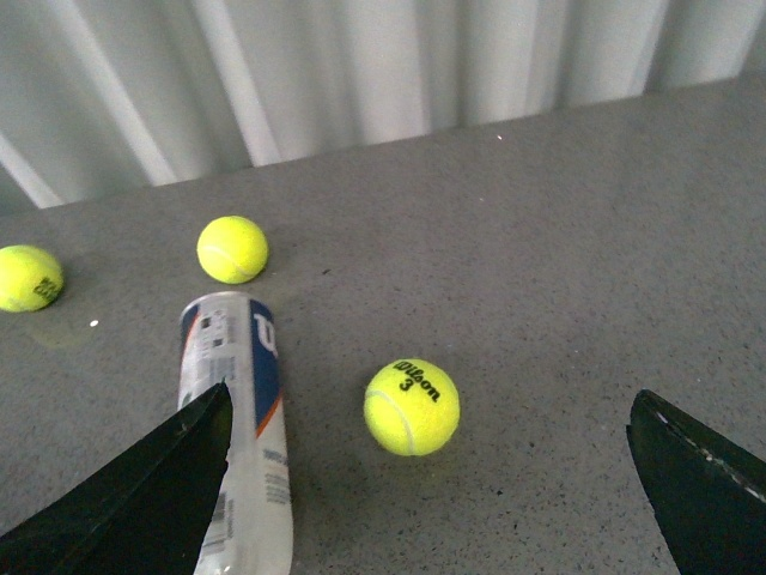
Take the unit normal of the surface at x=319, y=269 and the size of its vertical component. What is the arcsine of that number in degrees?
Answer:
90
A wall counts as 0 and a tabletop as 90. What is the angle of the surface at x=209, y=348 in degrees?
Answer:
85
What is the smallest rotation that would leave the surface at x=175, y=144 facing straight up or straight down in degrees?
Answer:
84
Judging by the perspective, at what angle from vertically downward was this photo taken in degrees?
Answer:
44
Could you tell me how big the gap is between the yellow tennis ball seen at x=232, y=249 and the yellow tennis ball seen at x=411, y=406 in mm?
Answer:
193
